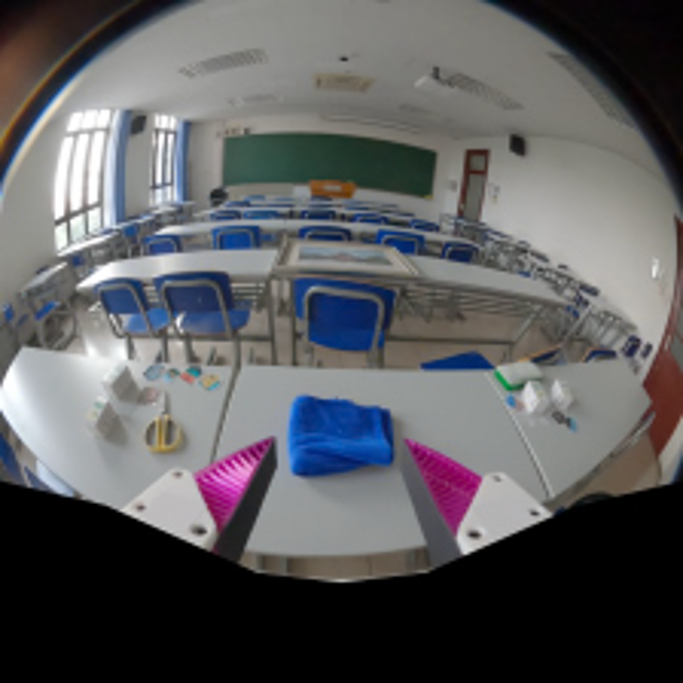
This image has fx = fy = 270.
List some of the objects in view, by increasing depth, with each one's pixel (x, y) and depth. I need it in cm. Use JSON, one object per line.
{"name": "yellow scissors", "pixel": [163, 437], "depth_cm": 36.9}
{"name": "blue towel", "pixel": [327, 437], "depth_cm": 40.4}
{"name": "blue chair", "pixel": [123, 300], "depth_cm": 94.6}
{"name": "blue chair", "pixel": [336, 315], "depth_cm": 104.0}
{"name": "blue chair", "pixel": [199, 303], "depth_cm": 104.5}
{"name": "framed picture", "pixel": [324, 257], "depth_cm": 122.1}
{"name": "blue chair", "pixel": [464, 361], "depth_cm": 122.5}
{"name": "blue chair", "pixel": [163, 245], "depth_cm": 160.9}
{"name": "blue chair", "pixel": [312, 233], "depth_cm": 173.3}
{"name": "blue chair", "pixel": [227, 236], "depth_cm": 180.9}
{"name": "blue chair", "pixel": [413, 245], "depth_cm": 195.6}
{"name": "blue chair", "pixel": [461, 251], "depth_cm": 196.8}
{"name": "blue curtain", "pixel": [181, 160], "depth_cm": 443.6}
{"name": "brown door", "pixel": [477, 160], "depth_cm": 467.2}
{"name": "orange wooden podium", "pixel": [318, 187], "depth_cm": 491.7}
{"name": "green chalkboard", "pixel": [370, 163], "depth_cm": 555.3}

